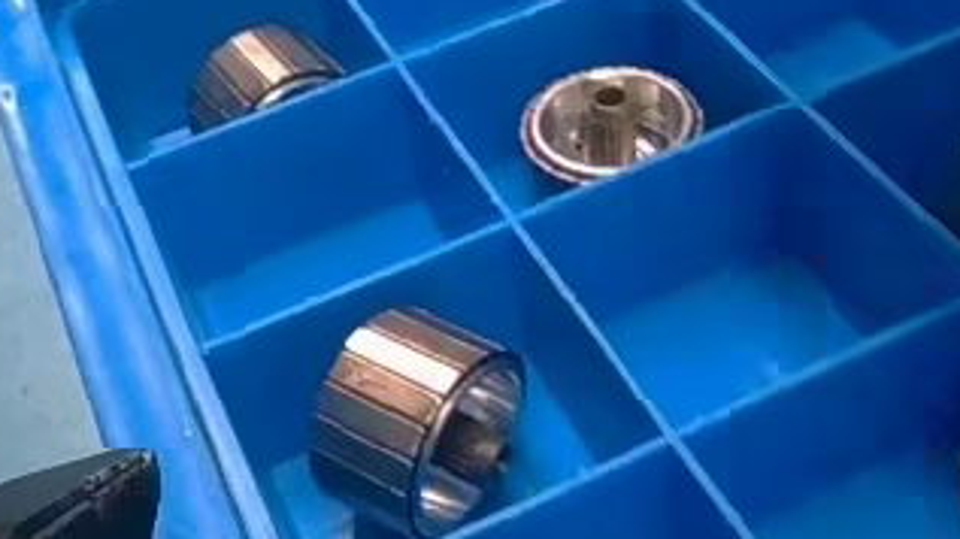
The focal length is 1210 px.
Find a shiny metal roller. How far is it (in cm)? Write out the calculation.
Position in the image: (416, 425)
Edge pixels: (368, 519), (462, 332)
Span in the image = √((462 − 368)² + (519 − 332)²) = 209 px
Actual span ≈ 3.2 cm
Distance = focal length × actual span ÷ span in the image = 1210 × 3.2 ÷ 209 = 18.5 cm
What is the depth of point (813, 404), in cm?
17.5
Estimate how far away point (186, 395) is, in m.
0.166
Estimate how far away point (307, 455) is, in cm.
19.0
